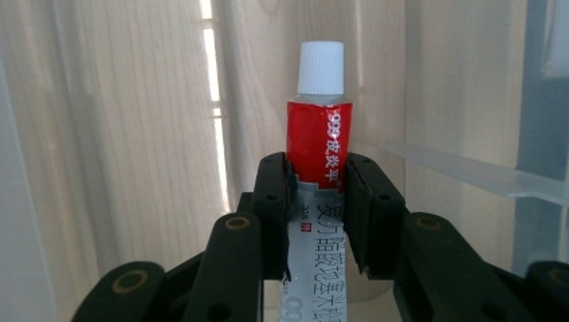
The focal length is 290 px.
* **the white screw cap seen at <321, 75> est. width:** 1.4 cm
